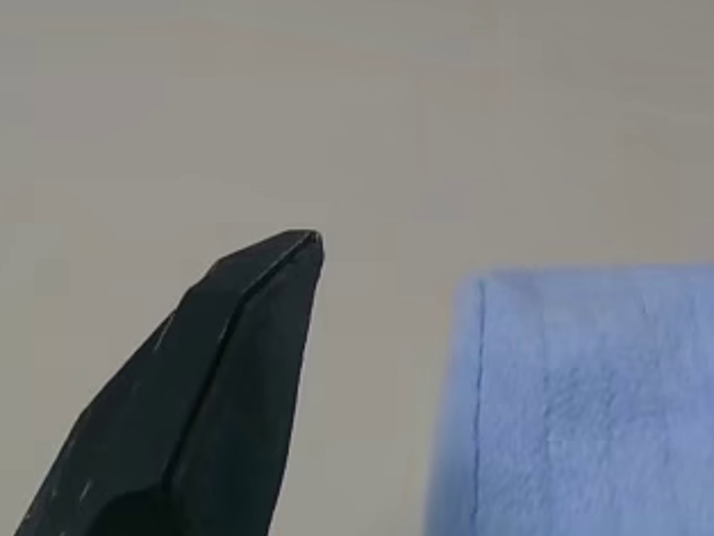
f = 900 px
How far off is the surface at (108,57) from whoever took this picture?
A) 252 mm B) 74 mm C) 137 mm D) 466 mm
D
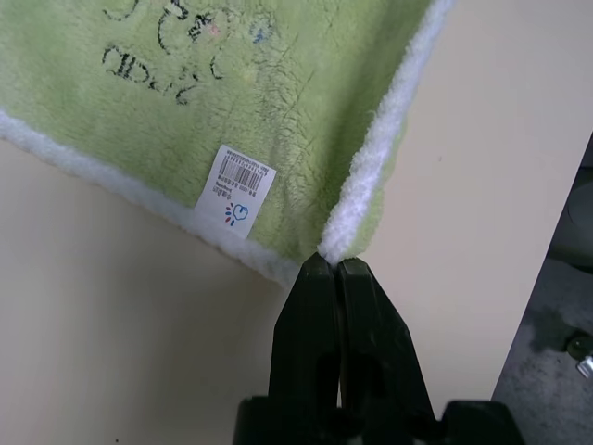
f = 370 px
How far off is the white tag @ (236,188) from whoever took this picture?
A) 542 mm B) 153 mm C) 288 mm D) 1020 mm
B
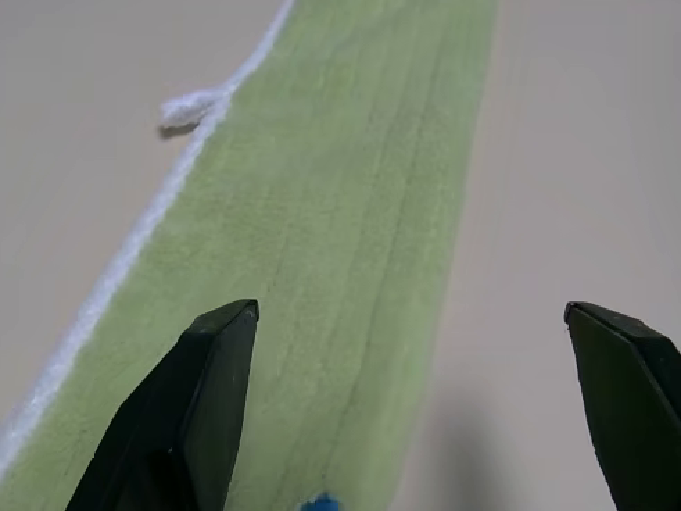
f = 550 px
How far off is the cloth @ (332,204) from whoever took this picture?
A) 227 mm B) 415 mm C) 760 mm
A
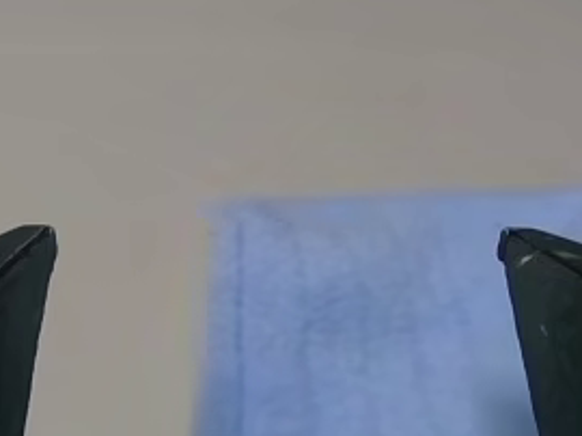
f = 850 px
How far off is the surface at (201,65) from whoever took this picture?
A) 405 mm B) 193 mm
A
